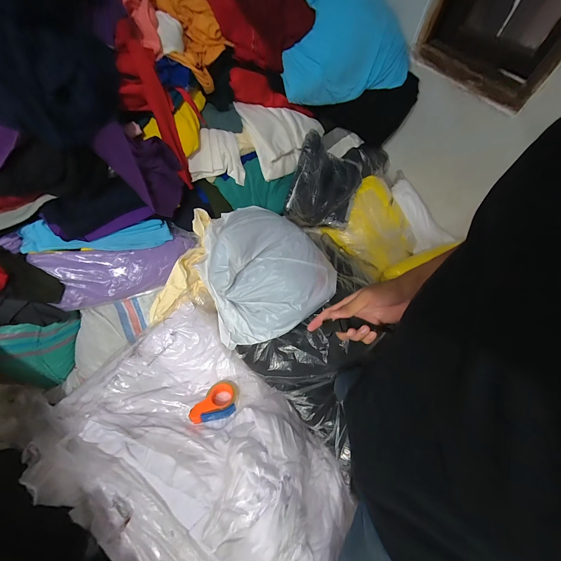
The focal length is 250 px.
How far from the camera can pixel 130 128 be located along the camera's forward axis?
69.1 cm

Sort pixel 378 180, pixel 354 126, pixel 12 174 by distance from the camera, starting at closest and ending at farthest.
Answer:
pixel 12 174 < pixel 354 126 < pixel 378 180

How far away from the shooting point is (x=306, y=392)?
90.0 cm

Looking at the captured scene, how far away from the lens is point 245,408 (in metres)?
0.852

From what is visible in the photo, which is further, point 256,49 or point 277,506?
point 256,49

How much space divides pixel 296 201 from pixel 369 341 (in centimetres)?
75.1

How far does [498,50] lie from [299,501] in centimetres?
150.5

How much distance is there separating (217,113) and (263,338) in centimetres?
80.0

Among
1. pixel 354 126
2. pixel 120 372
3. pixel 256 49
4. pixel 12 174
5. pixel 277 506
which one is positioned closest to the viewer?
pixel 12 174

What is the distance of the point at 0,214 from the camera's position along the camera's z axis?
25.87 inches

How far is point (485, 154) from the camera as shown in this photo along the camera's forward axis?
39.45 inches

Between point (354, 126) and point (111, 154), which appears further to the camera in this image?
point (354, 126)

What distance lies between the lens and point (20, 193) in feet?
2.081

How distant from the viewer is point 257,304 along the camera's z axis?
925mm

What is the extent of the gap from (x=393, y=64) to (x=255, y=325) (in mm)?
978

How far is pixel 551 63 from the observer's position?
0.643 metres

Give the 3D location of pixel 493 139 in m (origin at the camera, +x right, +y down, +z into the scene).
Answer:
(0.814, -0.539, 0.949)

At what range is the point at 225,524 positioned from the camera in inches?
27.07

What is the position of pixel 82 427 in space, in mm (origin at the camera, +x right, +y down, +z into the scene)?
(-644, 479, 807)

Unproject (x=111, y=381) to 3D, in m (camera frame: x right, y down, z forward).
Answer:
(-0.585, 0.348, 0.860)

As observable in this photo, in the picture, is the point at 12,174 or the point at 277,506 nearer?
the point at 12,174

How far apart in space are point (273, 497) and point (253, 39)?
53.90 inches

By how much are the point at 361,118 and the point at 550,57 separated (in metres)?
0.535
